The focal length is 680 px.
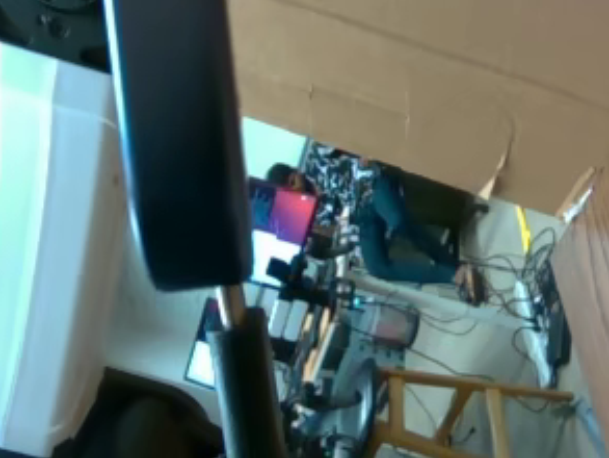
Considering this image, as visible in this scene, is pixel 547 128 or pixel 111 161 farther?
pixel 547 128

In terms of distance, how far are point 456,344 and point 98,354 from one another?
3.678 m

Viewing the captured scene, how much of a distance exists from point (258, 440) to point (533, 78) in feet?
2.435

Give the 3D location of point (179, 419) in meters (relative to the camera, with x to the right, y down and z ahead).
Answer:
(-0.066, 0.101, 0.354)

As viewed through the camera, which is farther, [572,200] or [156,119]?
[572,200]

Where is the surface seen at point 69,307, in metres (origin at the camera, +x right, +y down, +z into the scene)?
(-0.098, 0.032, 0.276)

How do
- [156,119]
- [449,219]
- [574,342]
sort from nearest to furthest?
1. [156,119]
2. [574,342]
3. [449,219]

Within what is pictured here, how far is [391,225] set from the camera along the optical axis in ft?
11.483

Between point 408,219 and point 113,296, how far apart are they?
3.258 m

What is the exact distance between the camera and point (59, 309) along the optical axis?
276mm

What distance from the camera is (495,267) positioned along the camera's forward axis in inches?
137.67

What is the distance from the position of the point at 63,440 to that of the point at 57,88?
163 millimetres

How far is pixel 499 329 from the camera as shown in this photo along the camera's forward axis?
344.5 cm

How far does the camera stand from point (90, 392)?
308 millimetres

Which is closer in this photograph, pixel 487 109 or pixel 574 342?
pixel 574 342

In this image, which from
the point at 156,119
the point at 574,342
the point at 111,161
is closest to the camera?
the point at 156,119

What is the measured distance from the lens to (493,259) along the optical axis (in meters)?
3.572

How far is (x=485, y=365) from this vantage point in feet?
11.316

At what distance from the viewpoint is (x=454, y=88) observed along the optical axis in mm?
772

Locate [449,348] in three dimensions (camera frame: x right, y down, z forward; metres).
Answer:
(0.821, 0.679, 3.836)

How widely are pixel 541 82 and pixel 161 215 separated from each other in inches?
30.18

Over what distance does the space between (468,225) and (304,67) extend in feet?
10.042

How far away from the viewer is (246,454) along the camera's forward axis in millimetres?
78
